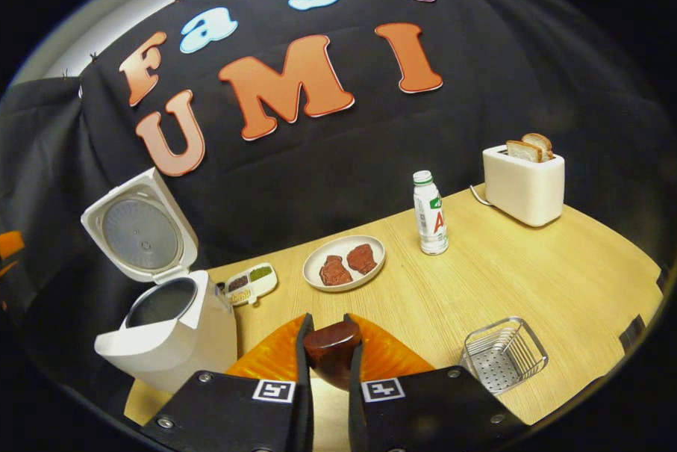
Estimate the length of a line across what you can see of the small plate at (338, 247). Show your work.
Real size ≈ 19.2 cm
Opposite edges: (304, 276), (384, 252)
Size in the image = √((384 - 304)² + (276 - 252)²) = 84 px
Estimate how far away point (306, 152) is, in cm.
71.0
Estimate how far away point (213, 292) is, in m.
0.38
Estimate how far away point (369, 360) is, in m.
0.09
